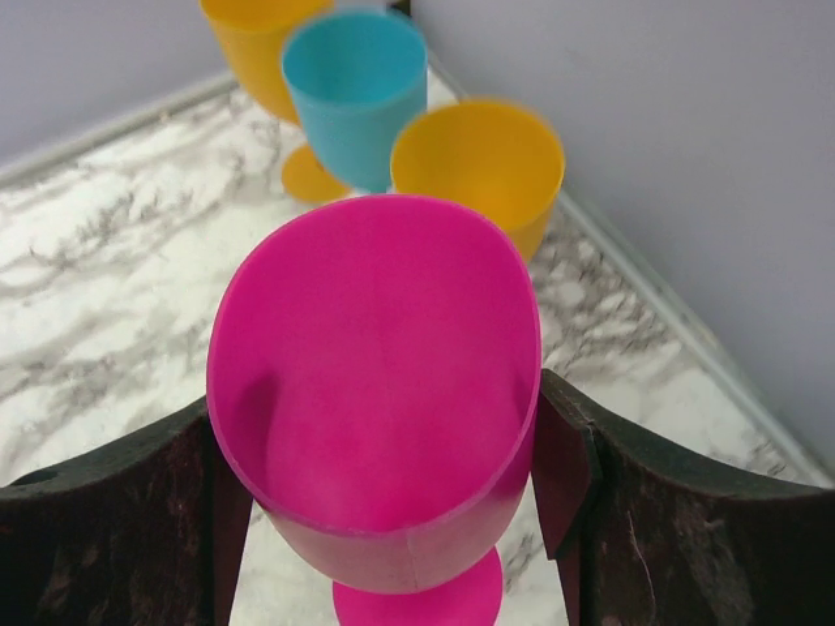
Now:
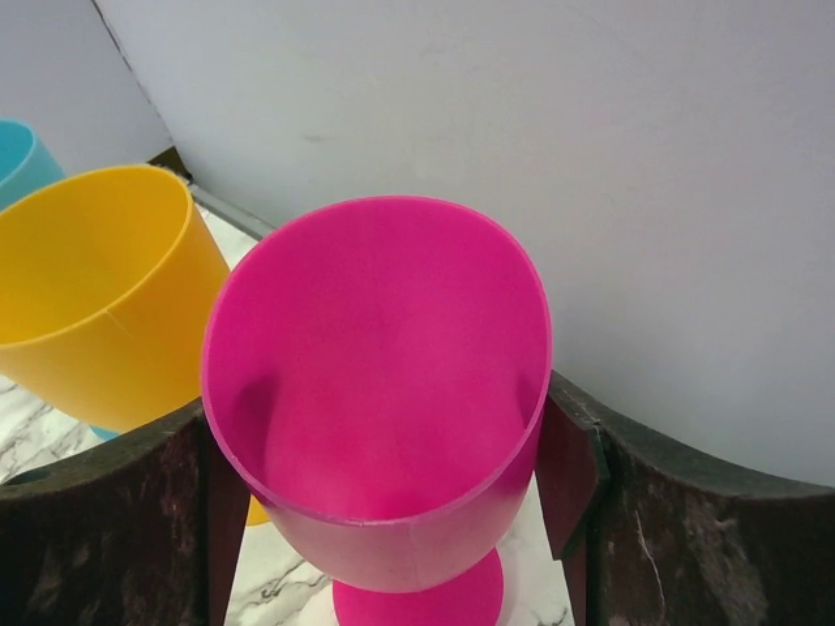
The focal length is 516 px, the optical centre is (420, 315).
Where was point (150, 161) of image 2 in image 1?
[392, 6]
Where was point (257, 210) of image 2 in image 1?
[474, 87]
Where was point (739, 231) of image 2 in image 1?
out of view
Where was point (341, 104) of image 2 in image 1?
[620, 46]
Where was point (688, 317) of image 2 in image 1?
out of view
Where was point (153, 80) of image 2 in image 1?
out of view
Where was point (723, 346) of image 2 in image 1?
out of view
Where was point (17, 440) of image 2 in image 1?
hidden
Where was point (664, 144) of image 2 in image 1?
out of view
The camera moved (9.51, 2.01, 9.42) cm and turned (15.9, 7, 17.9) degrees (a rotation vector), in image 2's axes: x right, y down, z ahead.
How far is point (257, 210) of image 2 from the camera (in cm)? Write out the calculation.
Same point in image 1: (474, 87)
Lens distortion: small
Without the rotation = (474, 87) rotated by (-15.9, -7, -17.9) degrees = (364, 245)
Disparity in x = 364 - 257 = 107 px
Pixels from centre = 364 - 420 = -56 px
Depth = (focal length × move right - pixels from centre × move ahead) / disparity = (516 × 9.51 - (-56) × 9.42) / 107 = (4907.16 - (-527.52)) / 107 = 5434.68 / 107 = 50.8 cm
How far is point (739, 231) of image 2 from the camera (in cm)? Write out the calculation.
Same point in image 1: out of view, so can't triangulate
Depth by eye ≈ 20.0 cm
